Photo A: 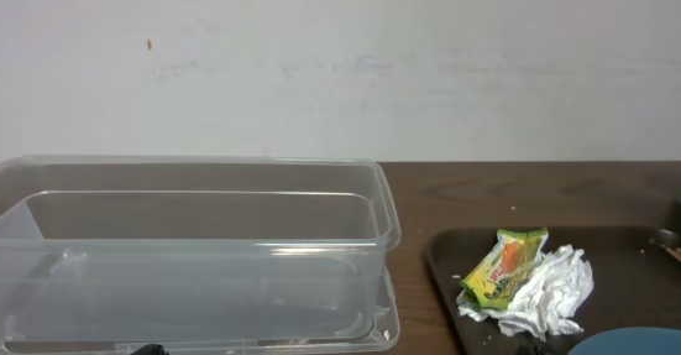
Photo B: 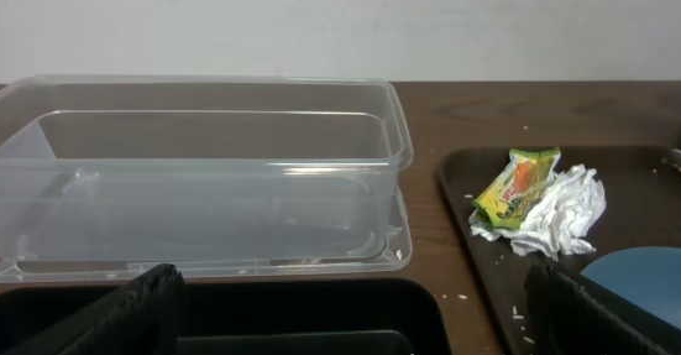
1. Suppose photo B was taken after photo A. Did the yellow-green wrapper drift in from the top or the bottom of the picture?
the bottom
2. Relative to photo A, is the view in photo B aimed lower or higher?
lower
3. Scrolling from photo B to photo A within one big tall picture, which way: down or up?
up
